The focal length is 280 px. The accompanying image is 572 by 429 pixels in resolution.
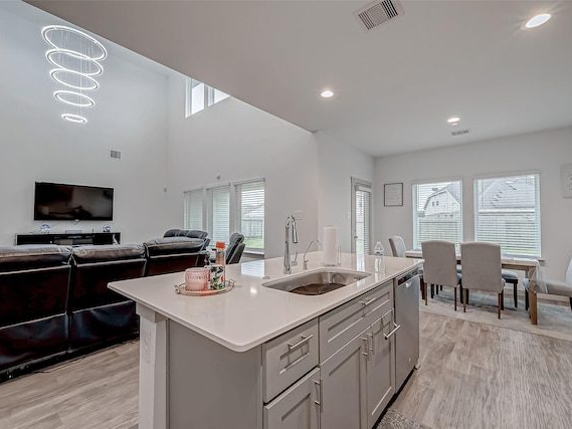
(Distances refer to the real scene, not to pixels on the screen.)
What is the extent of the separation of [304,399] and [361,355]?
0.50 m

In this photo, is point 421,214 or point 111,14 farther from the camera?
point 421,214

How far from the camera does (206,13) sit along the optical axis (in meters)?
1.95

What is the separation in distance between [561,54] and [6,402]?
5.13 m

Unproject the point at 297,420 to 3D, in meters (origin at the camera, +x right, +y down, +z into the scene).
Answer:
(0.04, 0.77, 1.04)

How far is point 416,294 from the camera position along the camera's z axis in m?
2.28

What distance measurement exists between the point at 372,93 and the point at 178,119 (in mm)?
6071

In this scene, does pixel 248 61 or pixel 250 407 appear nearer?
pixel 250 407

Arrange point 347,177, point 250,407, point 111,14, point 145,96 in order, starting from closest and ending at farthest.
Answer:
1. point 250,407
2. point 111,14
3. point 347,177
4. point 145,96

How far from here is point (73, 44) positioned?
630 cm

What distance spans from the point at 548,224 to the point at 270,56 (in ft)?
16.2

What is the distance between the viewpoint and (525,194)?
15.2 ft

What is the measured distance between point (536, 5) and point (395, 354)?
2.56 m

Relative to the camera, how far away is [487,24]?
2.09 metres

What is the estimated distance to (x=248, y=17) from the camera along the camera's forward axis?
6.56 ft

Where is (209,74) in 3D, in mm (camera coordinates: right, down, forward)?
(-768, -1403, 2783)

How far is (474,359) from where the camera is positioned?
8.25ft

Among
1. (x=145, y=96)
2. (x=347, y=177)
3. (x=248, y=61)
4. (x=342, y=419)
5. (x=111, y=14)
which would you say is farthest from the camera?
(x=145, y=96)

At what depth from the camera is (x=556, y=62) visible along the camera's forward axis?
2.58 meters

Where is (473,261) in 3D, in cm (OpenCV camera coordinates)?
(242, 61, 358)

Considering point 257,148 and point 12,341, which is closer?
point 12,341

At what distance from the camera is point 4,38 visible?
5.59 metres

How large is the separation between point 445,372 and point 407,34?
2.75 m
